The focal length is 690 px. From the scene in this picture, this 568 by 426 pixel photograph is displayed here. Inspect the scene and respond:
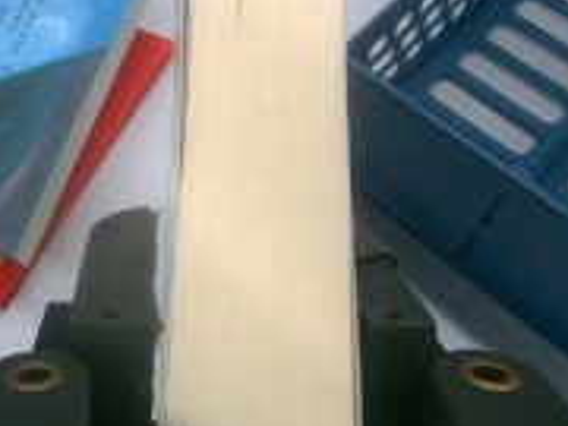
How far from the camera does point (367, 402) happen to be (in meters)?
0.080

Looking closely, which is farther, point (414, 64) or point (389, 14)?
point (414, 64)

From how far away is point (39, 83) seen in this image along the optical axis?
12.93 inches

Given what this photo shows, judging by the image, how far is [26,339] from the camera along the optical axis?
0.321 m

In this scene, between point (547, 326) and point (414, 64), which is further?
point (414, 64)

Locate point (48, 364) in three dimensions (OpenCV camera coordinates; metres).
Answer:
(-0.025, 0.016, 0.070)

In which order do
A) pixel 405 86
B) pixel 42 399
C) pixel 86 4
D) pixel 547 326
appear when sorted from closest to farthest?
1. pixel 42 399
2. pixel 547 326
3. pixel 86 4
4. pixel 405 86

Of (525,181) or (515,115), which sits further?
(515,115)

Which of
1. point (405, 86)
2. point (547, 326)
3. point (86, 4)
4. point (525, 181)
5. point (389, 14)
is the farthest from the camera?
point (405, 86)

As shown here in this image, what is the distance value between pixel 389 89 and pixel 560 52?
0.159 metres

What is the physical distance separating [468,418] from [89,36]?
31.3 centimetres

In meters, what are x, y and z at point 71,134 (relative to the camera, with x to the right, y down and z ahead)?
(-0.103, -0.038, 0.320)

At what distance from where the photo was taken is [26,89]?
327 millimetres

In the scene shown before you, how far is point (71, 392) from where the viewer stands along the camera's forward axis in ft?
0.217

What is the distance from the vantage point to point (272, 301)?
0.253 feet

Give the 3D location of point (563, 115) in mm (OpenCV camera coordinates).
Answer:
(137, -49, 375)

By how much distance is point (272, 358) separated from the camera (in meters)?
0.074

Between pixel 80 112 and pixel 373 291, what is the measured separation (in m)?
0.269

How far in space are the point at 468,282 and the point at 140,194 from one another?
0.543 ft

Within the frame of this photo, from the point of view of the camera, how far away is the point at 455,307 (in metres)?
0.335

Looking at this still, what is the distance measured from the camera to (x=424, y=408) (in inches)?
3.03

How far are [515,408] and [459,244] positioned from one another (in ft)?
0.841

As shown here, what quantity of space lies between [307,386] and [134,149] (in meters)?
0.308
